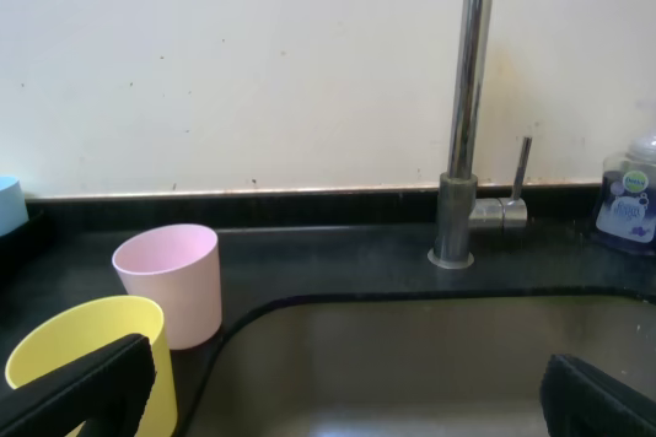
Tapping the tap @ (467,214) on its left side as the camera sees it: will that move the tap @ (467,214) away from the soap bottle @ (648,178)?
no
Suppose the frame were flipped horizontally; would the soap bottle @ (648,178) then be rightward of the yellow cup @ (98,320)?
no
To slide the yellow cup @ (98,320) horizontally in the image until it touches the tap @ (467,214), which way does the yellow cup @ (98,320) move, left or right?
right
If the pink cup @ (156,258) is the target, is a leftward correction in the camera view the wrong move?
no
Treated as a south-up map, would the soap bottle @ (648,178) lie to the south of the yellow cup @ (98,320)?
yes
